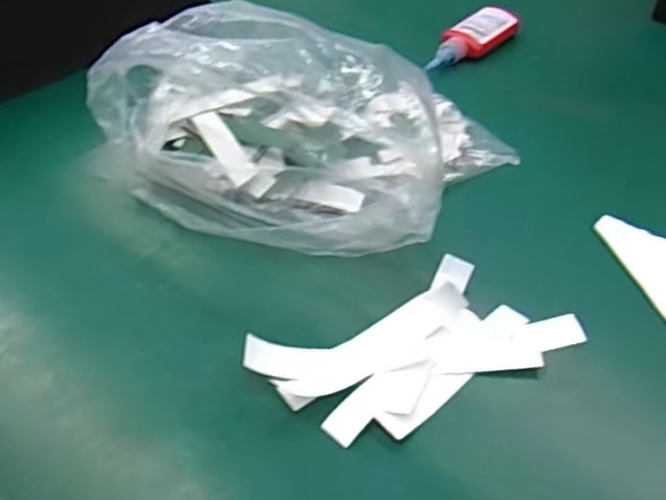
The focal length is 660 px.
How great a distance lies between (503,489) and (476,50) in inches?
19.93

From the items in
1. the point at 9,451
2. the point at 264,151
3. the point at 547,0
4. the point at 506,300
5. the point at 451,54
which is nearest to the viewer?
the point at 9,451

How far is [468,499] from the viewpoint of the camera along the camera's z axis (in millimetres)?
420

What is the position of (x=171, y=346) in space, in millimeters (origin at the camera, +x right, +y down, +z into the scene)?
(-127, 76, 522)

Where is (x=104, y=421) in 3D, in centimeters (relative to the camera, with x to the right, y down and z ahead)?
(-16.5, 12.4, 47.9)

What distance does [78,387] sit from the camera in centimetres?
50.3

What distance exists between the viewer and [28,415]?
19.21 inches

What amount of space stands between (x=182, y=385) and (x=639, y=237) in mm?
393

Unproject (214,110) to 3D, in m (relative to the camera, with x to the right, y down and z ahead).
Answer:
(-0.120, -0.142, 0.668)

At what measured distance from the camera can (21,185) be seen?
67.5 cm

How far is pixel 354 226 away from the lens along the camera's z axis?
21.16 inches

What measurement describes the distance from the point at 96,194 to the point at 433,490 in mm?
431

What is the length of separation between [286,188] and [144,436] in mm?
243

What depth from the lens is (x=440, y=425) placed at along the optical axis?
454mm

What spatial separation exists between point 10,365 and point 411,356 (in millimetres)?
312

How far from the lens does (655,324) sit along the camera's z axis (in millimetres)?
495

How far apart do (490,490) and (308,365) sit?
149 millimetres

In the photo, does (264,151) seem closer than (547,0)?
Yes

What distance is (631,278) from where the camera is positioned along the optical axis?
0.527 metres

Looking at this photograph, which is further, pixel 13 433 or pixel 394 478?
pixel 13 433

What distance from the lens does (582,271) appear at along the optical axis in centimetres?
54.2

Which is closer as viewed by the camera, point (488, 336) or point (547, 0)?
point (488, 336)

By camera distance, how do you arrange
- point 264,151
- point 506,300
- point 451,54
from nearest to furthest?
1. point 506,300
2. point 264,151
3. point 451,54
